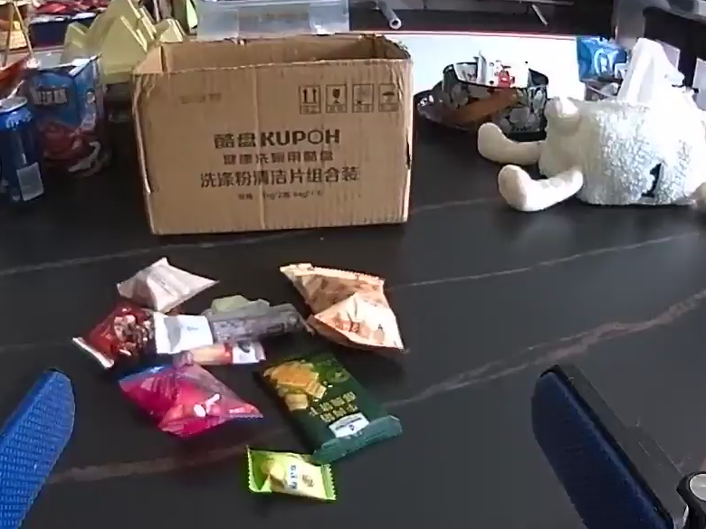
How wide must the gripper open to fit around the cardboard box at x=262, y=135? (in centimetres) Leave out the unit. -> 22.9
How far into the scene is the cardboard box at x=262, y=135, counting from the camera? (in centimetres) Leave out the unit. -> 45.7
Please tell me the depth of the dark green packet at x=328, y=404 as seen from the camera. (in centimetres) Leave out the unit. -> 30.6
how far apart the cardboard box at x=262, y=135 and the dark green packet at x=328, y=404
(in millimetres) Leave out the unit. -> 233
